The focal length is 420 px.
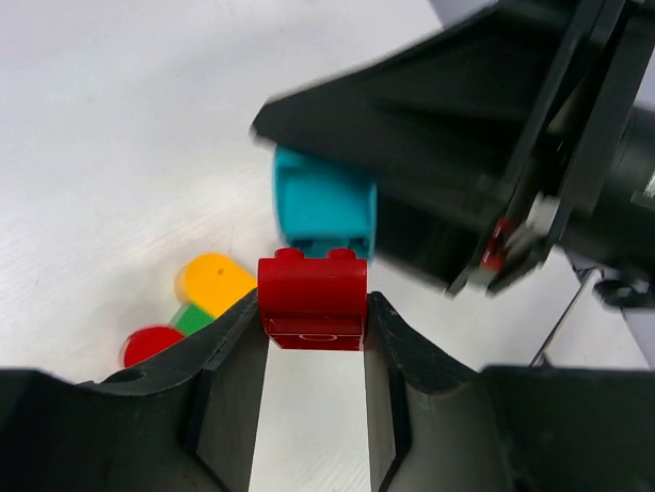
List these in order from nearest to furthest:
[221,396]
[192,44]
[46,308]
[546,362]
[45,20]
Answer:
[221,396], [46,308], [45,20], [192,44], [546,362]

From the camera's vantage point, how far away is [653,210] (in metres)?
0.125

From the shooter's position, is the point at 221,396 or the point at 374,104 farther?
the point at 374,104

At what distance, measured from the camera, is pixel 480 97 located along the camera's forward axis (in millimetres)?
118

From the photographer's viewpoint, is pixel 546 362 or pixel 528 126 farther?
pixel 546 362

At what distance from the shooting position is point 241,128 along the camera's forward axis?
0.340m

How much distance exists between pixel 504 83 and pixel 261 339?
10.5cm

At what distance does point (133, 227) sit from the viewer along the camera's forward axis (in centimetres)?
28.3

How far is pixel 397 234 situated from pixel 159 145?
0.669 ft

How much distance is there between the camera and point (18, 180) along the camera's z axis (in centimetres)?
25.4

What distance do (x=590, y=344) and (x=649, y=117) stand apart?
1.658 feet

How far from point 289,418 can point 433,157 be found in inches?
10.11

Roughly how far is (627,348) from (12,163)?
73.3cm

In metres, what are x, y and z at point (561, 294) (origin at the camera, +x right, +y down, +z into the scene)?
(0.301, 0.062, 0.531)

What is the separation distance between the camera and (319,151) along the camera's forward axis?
0.121 m

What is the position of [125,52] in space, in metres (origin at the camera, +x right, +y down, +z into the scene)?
(-0.148, -0.141, 0.303)

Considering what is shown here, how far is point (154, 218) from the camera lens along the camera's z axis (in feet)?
0.954

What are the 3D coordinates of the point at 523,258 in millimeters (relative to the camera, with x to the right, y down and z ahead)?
(62, 4, 131)

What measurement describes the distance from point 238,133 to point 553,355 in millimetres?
437

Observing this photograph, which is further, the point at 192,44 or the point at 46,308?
the point at 192,44

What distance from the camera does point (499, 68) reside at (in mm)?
120

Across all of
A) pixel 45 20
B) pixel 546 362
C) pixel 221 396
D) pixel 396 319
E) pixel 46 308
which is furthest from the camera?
pixel 546 362

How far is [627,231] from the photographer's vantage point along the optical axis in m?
0.129
